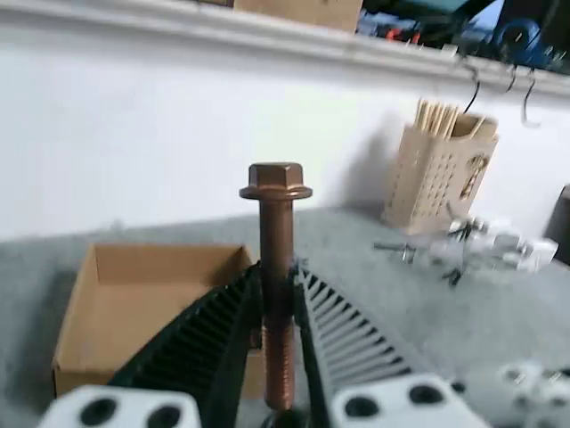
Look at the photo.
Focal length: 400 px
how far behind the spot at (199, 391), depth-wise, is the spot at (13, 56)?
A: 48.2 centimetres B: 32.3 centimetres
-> B
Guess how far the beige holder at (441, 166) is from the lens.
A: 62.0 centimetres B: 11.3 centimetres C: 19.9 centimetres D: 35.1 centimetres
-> A
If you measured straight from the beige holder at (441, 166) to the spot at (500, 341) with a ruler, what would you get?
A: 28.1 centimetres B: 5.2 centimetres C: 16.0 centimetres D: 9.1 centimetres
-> A
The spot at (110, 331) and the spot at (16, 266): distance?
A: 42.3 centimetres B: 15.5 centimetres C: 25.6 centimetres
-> B
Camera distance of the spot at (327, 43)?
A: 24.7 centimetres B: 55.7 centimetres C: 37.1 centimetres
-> B
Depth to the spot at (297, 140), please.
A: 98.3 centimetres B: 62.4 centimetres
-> B
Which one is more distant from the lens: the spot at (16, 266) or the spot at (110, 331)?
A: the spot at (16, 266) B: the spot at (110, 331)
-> A
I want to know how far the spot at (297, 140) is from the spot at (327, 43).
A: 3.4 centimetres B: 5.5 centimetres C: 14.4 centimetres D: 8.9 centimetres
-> C
